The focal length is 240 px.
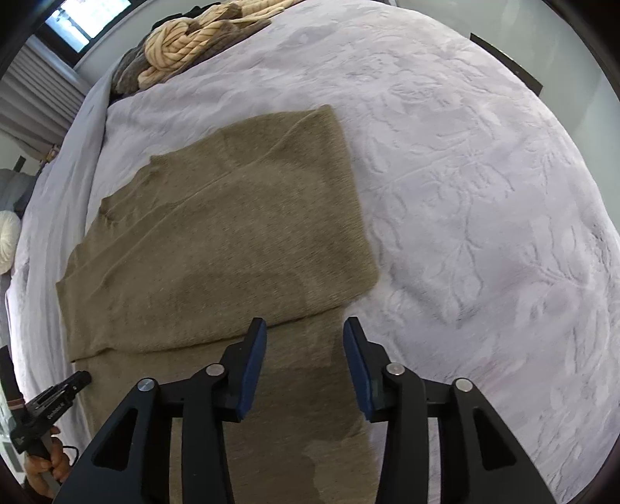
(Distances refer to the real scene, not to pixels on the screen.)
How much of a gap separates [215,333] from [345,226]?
0.402ft

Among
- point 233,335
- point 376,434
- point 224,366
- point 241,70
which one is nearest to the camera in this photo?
point 224,366

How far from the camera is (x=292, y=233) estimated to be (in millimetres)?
169

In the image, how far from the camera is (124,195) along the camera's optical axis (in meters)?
0.248

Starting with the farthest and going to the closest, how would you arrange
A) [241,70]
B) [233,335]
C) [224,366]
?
1. [241,70]
2. [233,335]
3. [224,366]

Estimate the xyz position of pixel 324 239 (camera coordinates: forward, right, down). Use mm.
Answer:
(161, 13, -17)

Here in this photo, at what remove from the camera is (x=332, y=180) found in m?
0.169

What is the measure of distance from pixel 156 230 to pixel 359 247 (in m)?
0.193

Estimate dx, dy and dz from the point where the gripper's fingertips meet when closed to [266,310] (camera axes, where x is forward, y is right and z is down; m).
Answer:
(0.031, -0.027, -0.005)

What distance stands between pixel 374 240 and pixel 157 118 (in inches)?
14.23

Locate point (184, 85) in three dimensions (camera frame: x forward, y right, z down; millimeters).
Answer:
(259, -188, -279)

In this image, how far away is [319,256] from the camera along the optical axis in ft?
0.525

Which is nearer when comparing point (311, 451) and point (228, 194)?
point (311, 451)

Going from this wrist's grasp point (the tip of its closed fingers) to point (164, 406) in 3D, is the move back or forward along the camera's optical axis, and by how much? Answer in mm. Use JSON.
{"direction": "back", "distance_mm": 68}

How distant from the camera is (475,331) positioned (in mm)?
118

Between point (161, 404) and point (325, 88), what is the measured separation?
0.275 meters

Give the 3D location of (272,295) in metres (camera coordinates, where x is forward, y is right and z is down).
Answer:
(0.162, -0.022, 0.022)

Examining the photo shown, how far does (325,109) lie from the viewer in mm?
181

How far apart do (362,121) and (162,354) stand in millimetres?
269

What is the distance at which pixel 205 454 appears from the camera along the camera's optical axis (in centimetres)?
4.2

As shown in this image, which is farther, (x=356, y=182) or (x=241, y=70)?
(x=241, y=70)

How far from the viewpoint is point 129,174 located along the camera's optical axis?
0.260 m

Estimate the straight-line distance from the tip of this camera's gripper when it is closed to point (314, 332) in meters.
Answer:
0.023

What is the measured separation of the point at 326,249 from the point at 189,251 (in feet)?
0.386

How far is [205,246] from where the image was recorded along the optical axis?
186 millimetres

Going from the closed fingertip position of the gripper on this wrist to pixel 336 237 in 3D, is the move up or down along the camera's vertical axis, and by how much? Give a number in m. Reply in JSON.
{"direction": "up", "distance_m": 0.054}

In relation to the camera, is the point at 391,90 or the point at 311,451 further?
the point at 391,90
